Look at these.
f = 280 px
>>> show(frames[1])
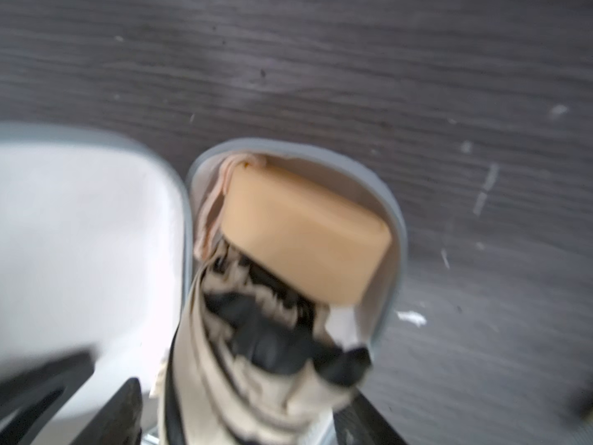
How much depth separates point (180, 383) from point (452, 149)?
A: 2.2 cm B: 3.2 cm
A

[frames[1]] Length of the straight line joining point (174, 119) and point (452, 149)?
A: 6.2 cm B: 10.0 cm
B

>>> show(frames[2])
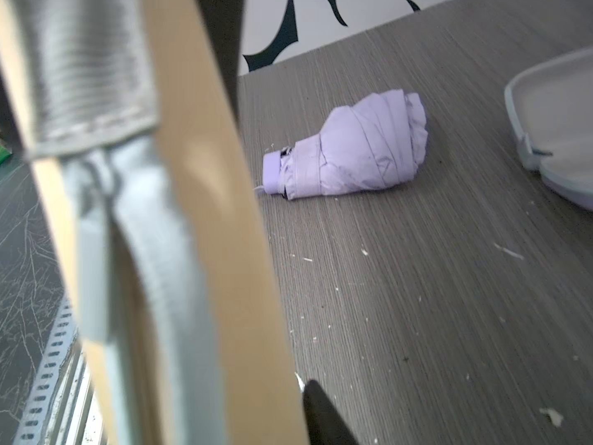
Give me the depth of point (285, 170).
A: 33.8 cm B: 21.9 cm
A

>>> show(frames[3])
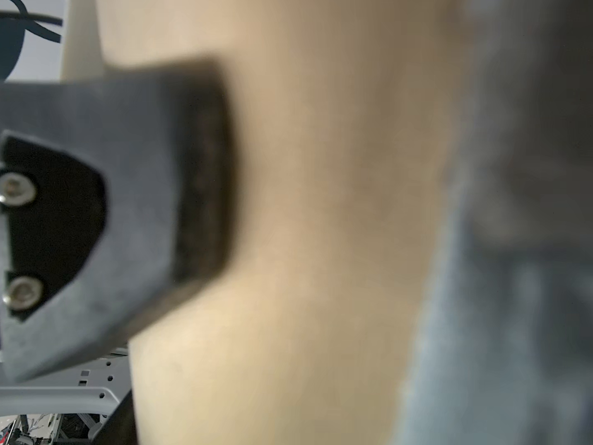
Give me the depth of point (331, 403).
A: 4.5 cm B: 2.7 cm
A

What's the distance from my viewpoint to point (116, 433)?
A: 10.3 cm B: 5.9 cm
B

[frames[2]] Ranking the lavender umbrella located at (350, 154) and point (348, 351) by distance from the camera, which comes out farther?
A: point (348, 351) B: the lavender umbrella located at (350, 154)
B

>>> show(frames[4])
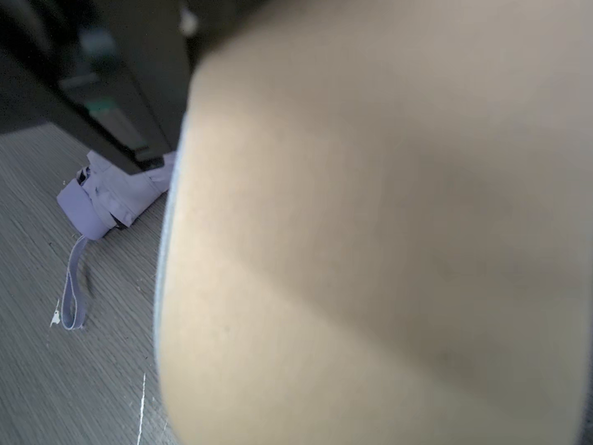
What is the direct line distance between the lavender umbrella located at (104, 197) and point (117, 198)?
0.9 cm

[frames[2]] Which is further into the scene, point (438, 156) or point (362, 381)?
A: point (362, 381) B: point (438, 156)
B

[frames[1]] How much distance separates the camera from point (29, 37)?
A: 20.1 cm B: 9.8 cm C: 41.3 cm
B

